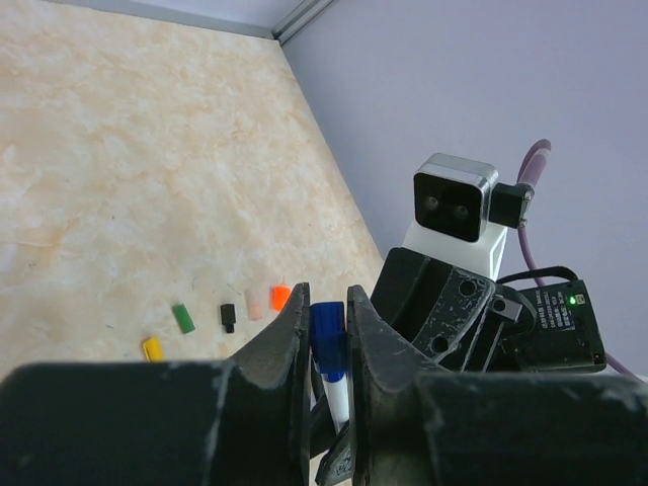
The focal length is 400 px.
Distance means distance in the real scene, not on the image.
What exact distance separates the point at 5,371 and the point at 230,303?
222 mm

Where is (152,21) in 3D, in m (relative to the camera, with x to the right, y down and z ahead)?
(-0.239, -0.299, 0.528)

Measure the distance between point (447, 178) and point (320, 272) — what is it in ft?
1.430

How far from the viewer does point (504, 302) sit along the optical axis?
0.211m

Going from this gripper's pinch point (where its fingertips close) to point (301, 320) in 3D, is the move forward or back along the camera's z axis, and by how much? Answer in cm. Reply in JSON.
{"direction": "back", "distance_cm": 4.3}

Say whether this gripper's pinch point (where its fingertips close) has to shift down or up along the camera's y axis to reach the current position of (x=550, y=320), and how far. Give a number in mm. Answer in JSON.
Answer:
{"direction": "down", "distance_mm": 31}

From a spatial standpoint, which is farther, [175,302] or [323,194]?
[323,194]

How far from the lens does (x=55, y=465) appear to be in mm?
30

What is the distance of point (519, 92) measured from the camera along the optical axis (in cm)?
64.8

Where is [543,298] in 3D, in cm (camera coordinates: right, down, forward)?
(14.3, 3.7, 26.3)

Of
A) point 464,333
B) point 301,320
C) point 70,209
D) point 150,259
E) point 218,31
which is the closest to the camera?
point 301,320

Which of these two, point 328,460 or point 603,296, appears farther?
point 603,296

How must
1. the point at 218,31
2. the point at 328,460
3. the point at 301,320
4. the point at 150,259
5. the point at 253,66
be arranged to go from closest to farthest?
the point at 301,320
the point at 328,460
the point at 150,259
the point at 218,31
the point at 253,66

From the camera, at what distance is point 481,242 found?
0.733ft

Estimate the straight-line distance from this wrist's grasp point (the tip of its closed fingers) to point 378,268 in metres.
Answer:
0.641

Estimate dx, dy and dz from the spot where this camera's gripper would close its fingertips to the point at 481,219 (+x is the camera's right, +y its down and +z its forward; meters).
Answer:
(0.082, -0.032, 0.065)

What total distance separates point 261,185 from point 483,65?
42.5 centimetres

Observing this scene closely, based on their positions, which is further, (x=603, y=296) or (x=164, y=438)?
(x=603, y=296)

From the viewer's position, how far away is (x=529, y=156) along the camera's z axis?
25.0 centimetres

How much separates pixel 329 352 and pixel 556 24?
692mm

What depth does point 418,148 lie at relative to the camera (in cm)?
75.6

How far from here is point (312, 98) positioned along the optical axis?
0.826 meters

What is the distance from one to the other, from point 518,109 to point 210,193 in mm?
519

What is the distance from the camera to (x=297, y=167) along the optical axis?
67.9cm

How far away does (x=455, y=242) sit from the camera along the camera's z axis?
229 mm

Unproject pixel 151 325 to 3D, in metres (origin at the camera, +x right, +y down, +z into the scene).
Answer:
(-0.179, 0.082, 0.396)

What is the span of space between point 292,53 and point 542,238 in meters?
0.609
